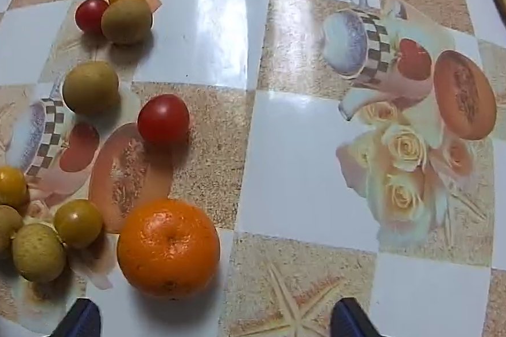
Question: Seen from the camera, which is farther off, the yellow fruit at (x=78, y=219) or the orange at (x=167, y=240)?
Answer: The yellow fruit

Question: Compared to 0.02m, is the orange at (x=167, y=240) wider? True or false?
Answer: True

Question: From the camera, how far is the red cherry tomato at (x=164, y=118)? Use m.
Answer: 0.143m

